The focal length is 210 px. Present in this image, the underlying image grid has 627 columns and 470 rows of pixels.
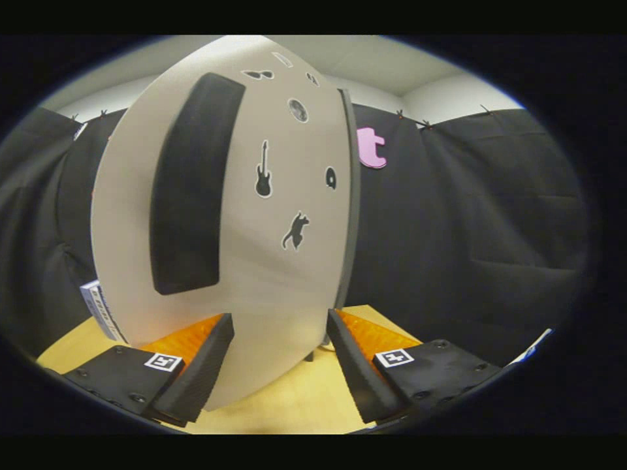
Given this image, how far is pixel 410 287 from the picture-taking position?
1.065 metres

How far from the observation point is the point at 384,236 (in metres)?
1.032

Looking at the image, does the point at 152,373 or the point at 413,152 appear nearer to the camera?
the point at 152,373

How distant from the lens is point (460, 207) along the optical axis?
100.4cm

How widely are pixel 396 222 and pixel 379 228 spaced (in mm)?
113

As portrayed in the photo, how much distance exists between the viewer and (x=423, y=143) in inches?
44.39

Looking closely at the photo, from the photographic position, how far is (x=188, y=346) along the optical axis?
0.279 feet

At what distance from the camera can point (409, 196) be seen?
1.068 meters

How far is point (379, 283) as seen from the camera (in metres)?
1.036

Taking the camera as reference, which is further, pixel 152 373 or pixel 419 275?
pixel 419 275

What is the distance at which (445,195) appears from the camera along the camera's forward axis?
109.0cm

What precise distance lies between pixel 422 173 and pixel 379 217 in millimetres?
456

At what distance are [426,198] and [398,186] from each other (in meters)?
0.198

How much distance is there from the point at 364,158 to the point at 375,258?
1.890 ft

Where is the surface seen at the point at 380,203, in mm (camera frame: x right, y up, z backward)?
(338, 181, -1028)

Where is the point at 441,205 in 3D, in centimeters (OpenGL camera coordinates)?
(77.6, 20.7, -110.6)

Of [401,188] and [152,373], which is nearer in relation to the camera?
[152,373]
